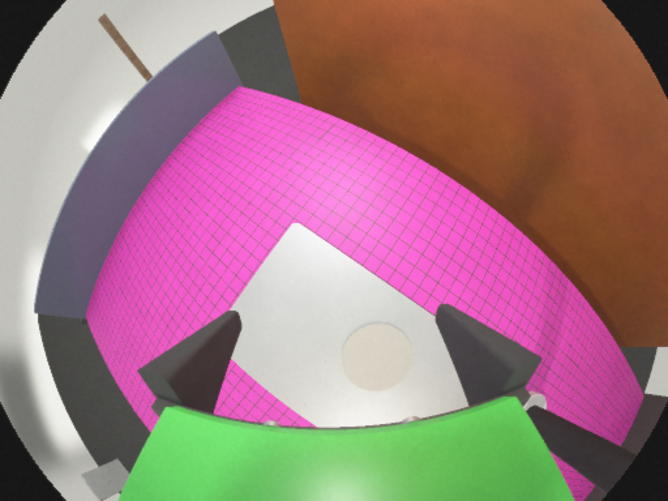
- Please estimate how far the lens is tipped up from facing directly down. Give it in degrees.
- approximately 15 degrees
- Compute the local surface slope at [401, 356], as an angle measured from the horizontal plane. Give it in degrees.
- approximately 0 degrees
